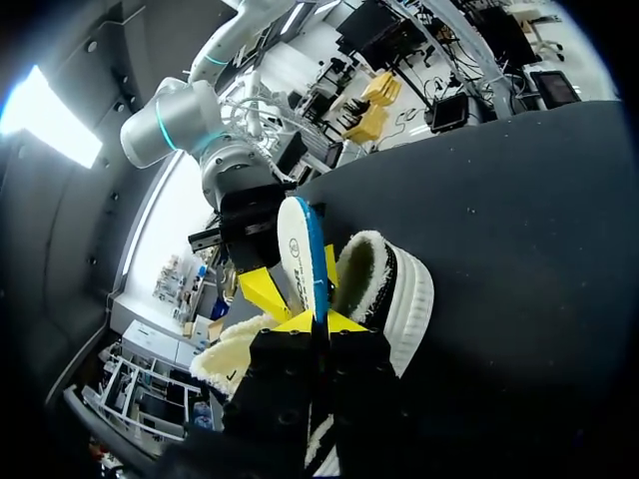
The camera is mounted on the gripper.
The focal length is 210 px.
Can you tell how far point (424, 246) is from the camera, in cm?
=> About 15.0cm.
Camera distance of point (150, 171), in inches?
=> About 129.2in.
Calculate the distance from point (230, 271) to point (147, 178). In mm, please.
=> About 4048mm.
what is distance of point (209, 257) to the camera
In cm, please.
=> About 398.5cm.
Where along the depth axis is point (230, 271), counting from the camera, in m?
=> About 1.210m.
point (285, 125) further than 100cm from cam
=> Yes.
